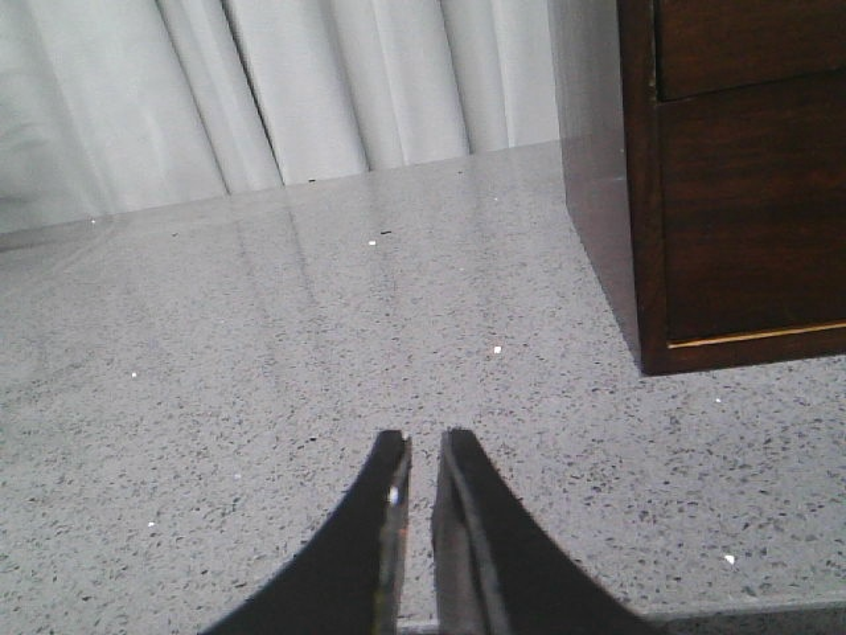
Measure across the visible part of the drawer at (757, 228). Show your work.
Real size ≈ 9.9 cm
Edge pixels: (751, 87), (762, 330)
Size in the image = sqrt((762 - 751)^2 + (330 - 87)^2) = 243 px
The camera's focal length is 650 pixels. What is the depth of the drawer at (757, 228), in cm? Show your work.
Distance = focal length * real size / size in the image = 650 * 9.9 / 243 = 26.5 cm
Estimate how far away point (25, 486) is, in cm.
30.5
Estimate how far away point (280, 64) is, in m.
0.739
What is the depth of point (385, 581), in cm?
7.0
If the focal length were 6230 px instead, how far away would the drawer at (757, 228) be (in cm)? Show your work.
Distance = focal length * real size / size in the image = 6230 * 9.9 / 243 = 253.8 cm
